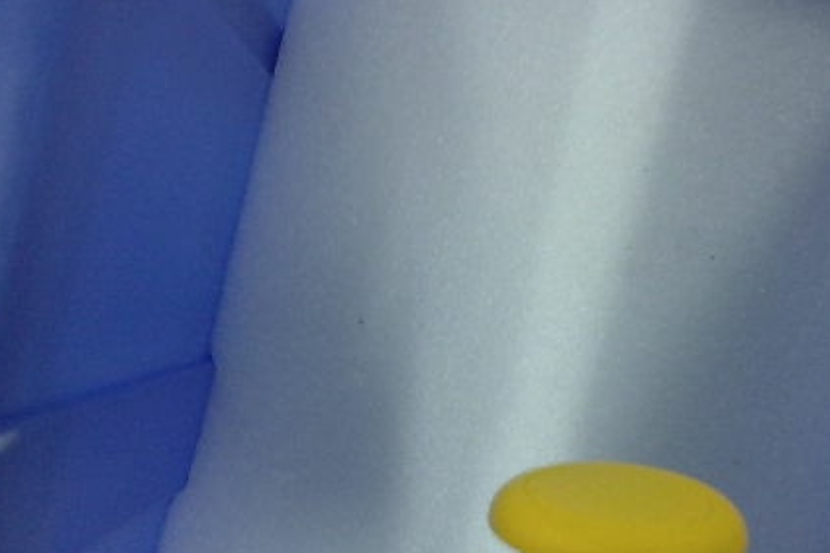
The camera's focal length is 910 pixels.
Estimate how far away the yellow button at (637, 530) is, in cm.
14.9
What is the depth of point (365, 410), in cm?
22.9
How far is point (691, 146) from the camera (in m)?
0.233
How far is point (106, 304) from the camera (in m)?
0.156
